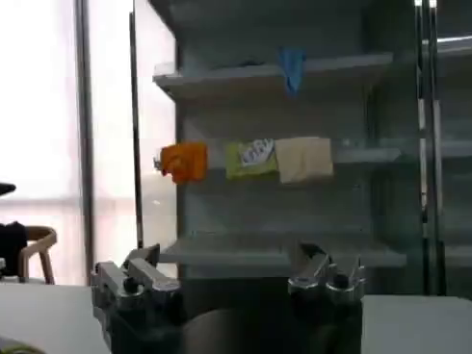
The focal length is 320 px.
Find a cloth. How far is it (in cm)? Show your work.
Location: (302, 153)
Opposite edges: (277, 162), (330, 156)
Size in the image = √((330 − 277)² + (162 − 156)²) = 53 px
Actual size ≈ 18.4 cm
Distance = focal length × actual size / size in the image = 320 × 18.4 / 53 = 111.1 cm
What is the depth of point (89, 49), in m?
1.982
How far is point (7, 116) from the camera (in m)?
2.139
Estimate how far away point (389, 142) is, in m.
1.216
